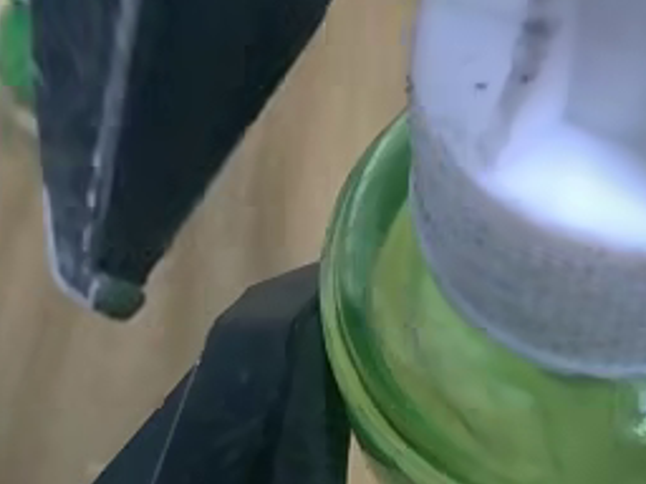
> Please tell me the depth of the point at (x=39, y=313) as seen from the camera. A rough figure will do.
27 cm.
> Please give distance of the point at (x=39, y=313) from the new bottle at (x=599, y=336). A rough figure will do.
23 cm.
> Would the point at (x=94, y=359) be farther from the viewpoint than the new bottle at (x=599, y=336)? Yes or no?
Yes.
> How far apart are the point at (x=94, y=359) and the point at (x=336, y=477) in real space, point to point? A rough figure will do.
19 cm.
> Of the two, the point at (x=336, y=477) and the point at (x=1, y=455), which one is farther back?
The point at (x=1, y=455).
